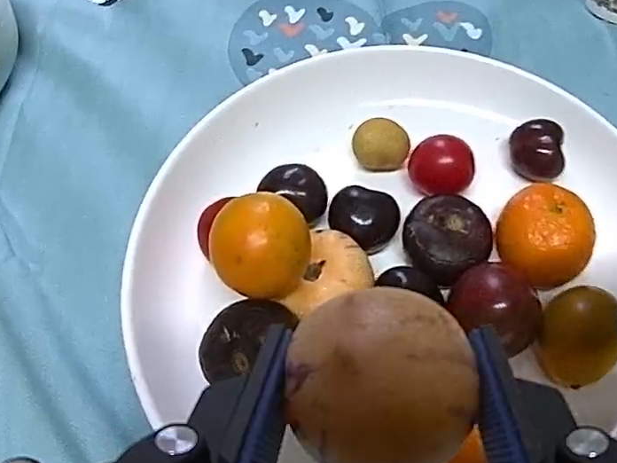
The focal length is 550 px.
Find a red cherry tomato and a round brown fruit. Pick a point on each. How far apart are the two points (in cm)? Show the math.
Red cherry tomato: at (442, 162), depth ≈ 24.9 cm
Round brown fruit: at (382, 384), depth ≈ 9.4 cm
Gap across the image ≈ 5.7 cm
Depth gap = 24.9 − 9.4 = 15.5 cm
Total distance = √(gap across the image² + depth gap²) = √(5.7² + 15.5²) = 16.5 cm
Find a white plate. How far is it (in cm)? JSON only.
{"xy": [185, 205], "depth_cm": 23.2}
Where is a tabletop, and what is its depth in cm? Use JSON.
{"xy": [26, 187], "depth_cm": 25.0}
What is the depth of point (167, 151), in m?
0.271
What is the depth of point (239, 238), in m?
0.182
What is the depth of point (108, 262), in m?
0.235
